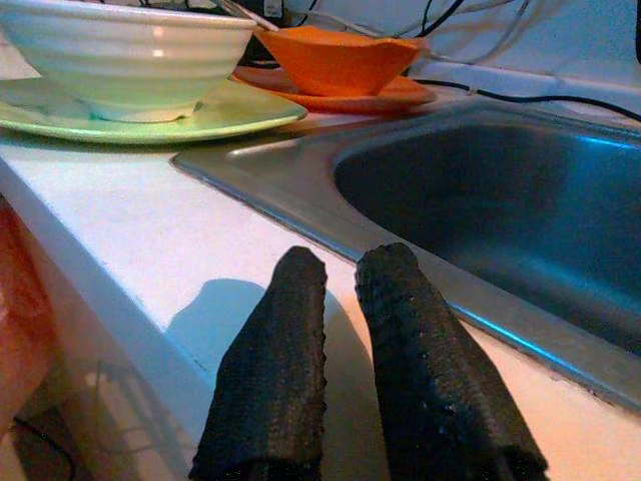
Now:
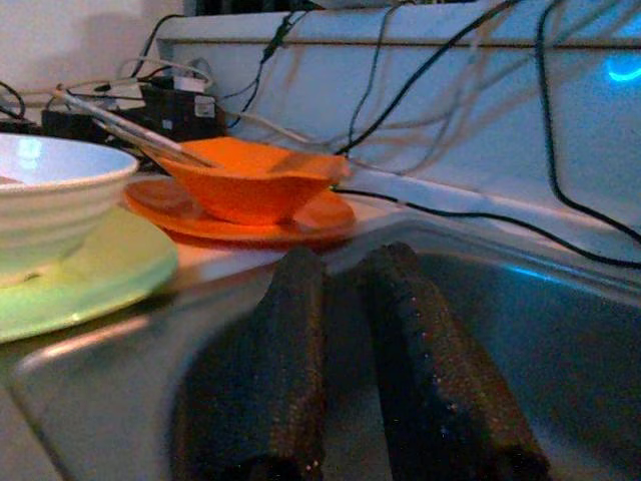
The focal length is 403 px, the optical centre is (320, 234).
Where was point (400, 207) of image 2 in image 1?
[471, 95]
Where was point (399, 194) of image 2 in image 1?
[470, 83]
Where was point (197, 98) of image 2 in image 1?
[266, 1]
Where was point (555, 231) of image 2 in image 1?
[632, 109]
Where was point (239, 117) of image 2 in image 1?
[306, 16]
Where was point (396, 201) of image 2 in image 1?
[467, 89]
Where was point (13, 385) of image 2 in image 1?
[208, 169]
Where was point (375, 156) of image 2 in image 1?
[446, 46]
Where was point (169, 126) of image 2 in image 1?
hidden
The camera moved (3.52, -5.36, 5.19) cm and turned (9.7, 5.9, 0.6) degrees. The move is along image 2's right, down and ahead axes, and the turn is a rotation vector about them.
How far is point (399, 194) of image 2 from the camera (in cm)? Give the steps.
Match in image 1: (470, 83)
Lens distortion: small
Corrected for the turn = (470, 83) rotated by (-9.7, -5.9, -0.6) degrees = (417, 159)
Parallax in y = 159 − 194 = -35 px
Pixels from centre = 159 − 234 = -75 px
Depth = (focal length × move down − pixels from centre × move ahead) / parallax = (403 × (-5.36) − (-75) × 5.19) / (-35) = (-2160.08 − (-389.25)) / (-35) = -1770.83 / (-35) = 50.6 cm
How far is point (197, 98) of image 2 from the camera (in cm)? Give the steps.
Match in image 1: (266, 1)
Lens distortion: small
Corrected for the turn = (266, 1) rotated by (-9.7, -5.9, -0.6) degrees = (227, 82)
Parallax in x = 227 − 197 = 30 px
Pixels from centre = 227 − 320 = -93 px
Depth = (focal length × move right − pixels from centre × move ahead) / parallax = (403 × 3.52 − (-93) × 5.19) / 30 = (1418.56 − (-482.67)) / 30 = 1901.23 / 30 = 63.4 cm
